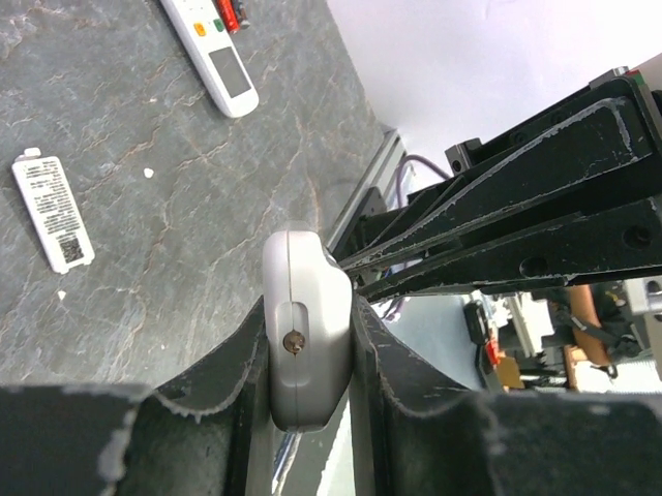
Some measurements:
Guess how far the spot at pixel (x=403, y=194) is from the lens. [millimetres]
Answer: 722 millimetres
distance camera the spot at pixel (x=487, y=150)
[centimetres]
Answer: 20.8 centimetres
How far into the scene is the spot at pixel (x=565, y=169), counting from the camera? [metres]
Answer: 0.152 metres
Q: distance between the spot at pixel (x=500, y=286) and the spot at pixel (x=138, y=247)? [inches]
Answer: 8.0 inches
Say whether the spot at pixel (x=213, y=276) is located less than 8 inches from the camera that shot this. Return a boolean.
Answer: False
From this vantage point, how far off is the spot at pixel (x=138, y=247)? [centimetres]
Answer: 26.4 centimetres
